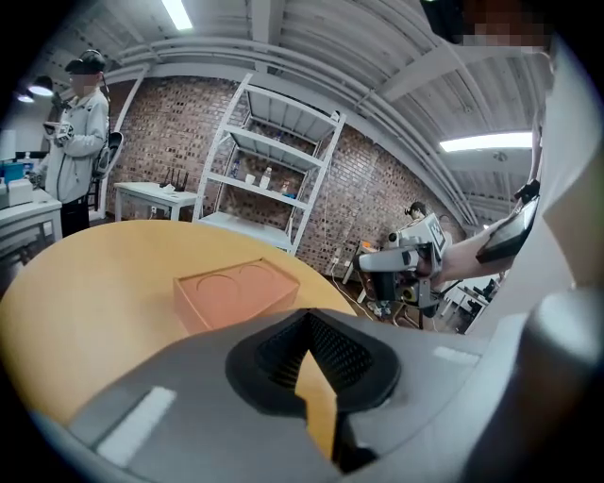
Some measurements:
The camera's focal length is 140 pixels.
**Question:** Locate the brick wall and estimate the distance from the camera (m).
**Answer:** (377, 188), 2.2 meters

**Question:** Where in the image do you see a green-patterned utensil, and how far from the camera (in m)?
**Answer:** There isn't a green-patterned utensil in this view.

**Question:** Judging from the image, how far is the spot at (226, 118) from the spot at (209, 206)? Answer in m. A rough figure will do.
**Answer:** About 1.2 meters

